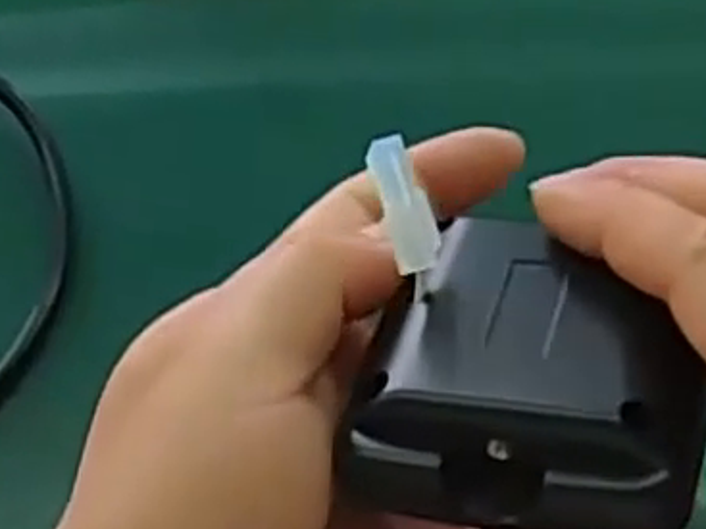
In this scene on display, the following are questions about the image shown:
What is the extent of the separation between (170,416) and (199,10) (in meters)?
0.262

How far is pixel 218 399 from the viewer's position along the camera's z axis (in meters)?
0.228

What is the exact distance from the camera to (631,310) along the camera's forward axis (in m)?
0.239

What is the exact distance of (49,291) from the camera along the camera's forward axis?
1.171 ft

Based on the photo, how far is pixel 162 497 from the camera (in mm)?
223

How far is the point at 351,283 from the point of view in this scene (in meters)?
0.243

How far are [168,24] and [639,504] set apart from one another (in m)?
0.301

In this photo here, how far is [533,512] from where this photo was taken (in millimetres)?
221

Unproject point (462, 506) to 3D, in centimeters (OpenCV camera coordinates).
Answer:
(1.9, 4.2, 22.4)

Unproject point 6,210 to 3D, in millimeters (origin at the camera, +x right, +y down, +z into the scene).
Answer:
(-99, -16, 366)

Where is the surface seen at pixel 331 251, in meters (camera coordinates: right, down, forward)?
(-0.004, -0.003, 0.242)

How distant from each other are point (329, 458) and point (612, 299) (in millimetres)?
61

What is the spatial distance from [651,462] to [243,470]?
70 millimetres

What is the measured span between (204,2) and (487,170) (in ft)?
0.678

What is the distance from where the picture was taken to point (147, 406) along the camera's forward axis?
232 mm

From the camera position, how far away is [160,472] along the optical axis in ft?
0.737

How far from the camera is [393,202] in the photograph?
0.236 meters
